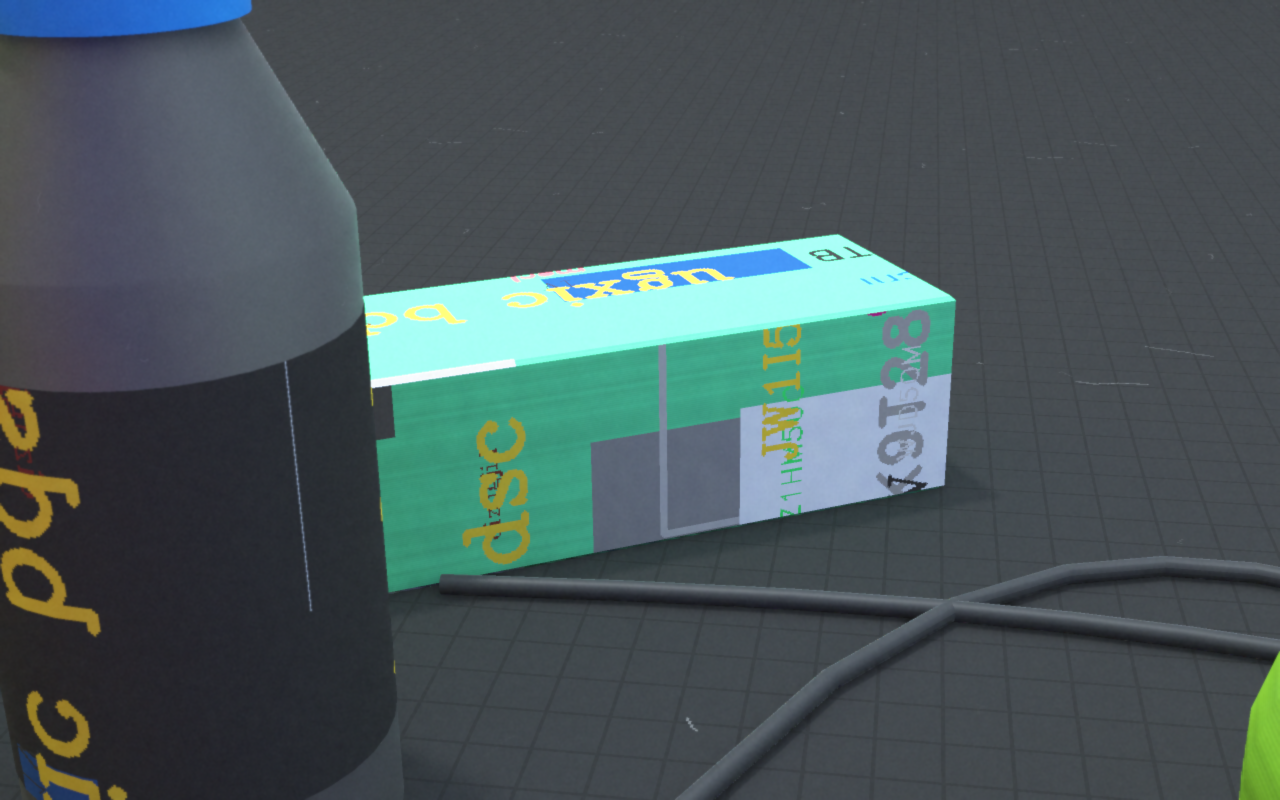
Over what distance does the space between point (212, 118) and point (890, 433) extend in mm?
165

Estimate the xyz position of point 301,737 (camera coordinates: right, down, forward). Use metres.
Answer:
(-0.041, 0.041, 0.198)

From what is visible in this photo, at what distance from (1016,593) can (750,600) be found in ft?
0.147

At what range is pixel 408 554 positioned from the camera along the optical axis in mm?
278

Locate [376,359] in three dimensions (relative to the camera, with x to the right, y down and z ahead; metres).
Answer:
(-0.045, -0.007, 0.275)

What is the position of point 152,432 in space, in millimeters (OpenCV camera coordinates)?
(-53, 4, 176)

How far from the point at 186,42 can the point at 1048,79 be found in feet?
1.877

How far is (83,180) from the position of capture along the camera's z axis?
0.170 metres

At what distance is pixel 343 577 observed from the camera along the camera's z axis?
0.649 feet

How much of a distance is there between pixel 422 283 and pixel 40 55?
0.270 meters

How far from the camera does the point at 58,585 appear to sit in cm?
18.4

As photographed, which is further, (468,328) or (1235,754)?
(468,328)

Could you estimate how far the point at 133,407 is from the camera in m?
0.175

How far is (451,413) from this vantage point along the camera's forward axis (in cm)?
27.2

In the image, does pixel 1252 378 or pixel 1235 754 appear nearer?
pixel 1235 754

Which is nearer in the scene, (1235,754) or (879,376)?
(1235,754)

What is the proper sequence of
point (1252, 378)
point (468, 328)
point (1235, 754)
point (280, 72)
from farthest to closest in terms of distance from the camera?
1. point (280, 72)
2. point (1252, 378)
3. point (468, 328)
4. point (1235, 754)

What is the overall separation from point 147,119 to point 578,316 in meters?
0.130

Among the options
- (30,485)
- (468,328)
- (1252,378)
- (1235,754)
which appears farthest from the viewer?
(1252,378)

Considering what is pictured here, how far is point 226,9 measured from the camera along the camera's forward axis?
17.8 centimetres

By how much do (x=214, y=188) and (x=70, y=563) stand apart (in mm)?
46

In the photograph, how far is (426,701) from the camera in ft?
0.816

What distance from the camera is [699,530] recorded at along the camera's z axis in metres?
0.299
